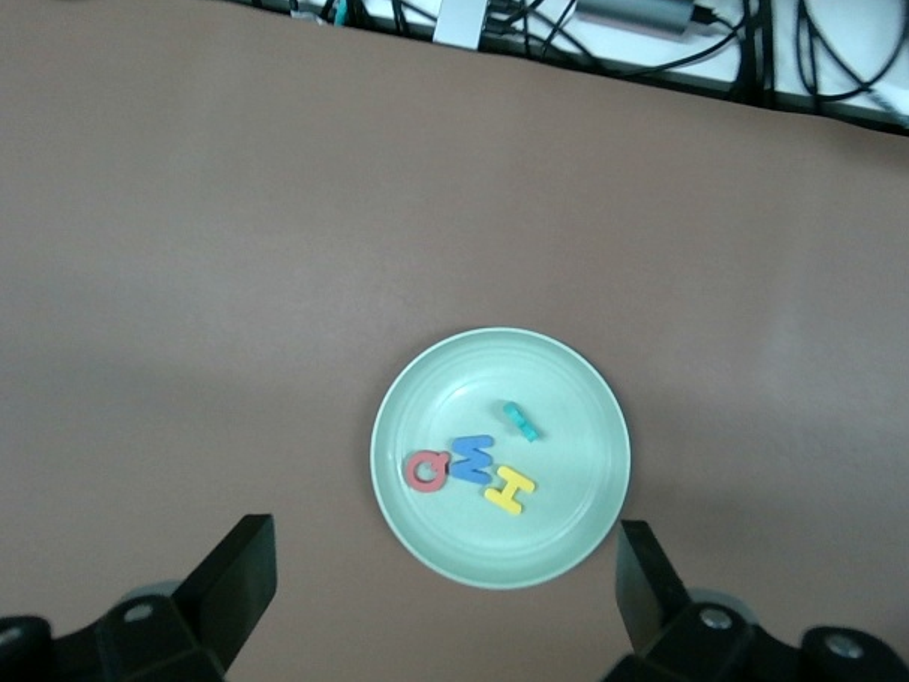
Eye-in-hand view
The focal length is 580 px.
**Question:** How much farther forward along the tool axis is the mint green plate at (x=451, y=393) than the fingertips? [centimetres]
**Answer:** Approx. 30.7 cm.

